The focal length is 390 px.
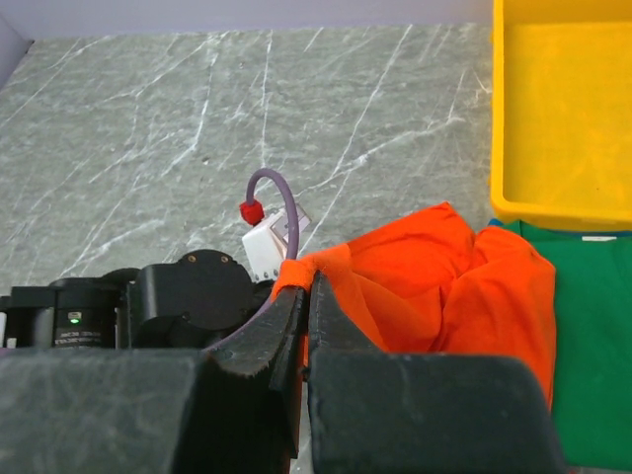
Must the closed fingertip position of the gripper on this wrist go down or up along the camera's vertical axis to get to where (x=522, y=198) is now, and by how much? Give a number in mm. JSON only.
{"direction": "up", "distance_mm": 62}

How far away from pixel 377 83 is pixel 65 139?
1.751ft

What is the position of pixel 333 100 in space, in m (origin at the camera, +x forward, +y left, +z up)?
(0.585, -0.014, 0.204)

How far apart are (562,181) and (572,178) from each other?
12 millimetres

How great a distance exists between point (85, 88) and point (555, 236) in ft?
2.614

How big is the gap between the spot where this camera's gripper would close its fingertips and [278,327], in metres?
0.058

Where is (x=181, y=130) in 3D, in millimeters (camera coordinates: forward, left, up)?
(616, 228, 167)

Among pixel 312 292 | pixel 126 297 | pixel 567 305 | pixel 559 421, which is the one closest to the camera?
pixel 312 292

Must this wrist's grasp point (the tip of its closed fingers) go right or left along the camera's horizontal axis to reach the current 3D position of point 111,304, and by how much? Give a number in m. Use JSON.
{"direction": "left", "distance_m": 0.149}

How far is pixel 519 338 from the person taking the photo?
344 mm

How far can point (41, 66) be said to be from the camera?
0.764 meters

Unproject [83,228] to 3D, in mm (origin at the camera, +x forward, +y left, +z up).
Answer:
(568, 355, 10)

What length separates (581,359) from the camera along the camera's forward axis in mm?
346

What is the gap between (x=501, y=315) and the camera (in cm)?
35.1

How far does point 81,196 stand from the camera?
1.958 feet

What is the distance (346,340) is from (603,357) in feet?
1.206

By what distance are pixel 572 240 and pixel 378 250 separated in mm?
200

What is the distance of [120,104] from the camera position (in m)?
0.671

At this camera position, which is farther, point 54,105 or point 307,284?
point 54,105

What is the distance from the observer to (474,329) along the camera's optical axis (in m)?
0.361

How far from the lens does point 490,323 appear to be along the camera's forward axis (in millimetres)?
356

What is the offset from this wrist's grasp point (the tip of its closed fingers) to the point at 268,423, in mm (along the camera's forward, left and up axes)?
(-91, 3, -10)

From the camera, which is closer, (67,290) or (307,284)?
(307,284)

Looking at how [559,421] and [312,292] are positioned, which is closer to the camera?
[312,292]

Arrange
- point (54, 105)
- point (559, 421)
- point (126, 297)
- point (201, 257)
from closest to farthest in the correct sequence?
point (201, 257) < point (126, 297) < point (559, 421) < point (54, 105)

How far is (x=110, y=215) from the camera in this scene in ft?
1.866

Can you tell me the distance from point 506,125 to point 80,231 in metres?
0.618
